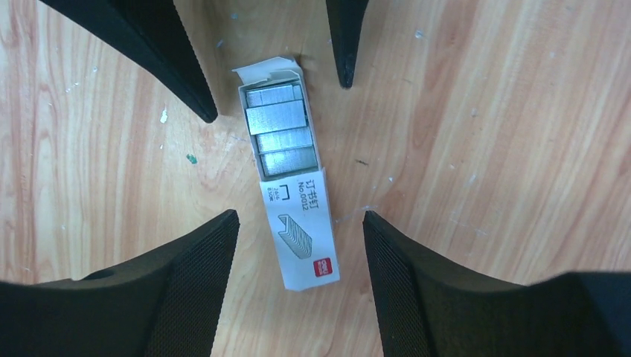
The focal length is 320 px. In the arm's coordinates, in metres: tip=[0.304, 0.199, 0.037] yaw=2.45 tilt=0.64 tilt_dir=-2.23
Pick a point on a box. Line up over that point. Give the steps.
Box: at (272, 93)
Spot straight below the gripper: (299, 218)
Offset right in the image ≈ -0.013 m
Offset up in the image ≈ 0.057 m
Image right, in the arm's axes = (cos(yaw), sin(yaw)) = (cos(2.45), sin(2.45)) = (-0.770, 0.638)
Image up, in the arm's axes = (-sin(yaw), cos(yaw)) = (-0.638, -0.770)
Move = offset right × image right + offset up × image up = -0.013 × (-0.770, 0.638) + 0.057 × (-0.638, -0.770) = (-0.026, -0.052) m
Goal = tip + move = (0.304, 0.199) + (-0.026, -0.052) = (0.278, 0.147) m
Distance to move = √((-0.026)² + (-0.052)²) = 0.058 m
Already lined up (within 0.02 m)? 0.058 ≥ 0.02, so no
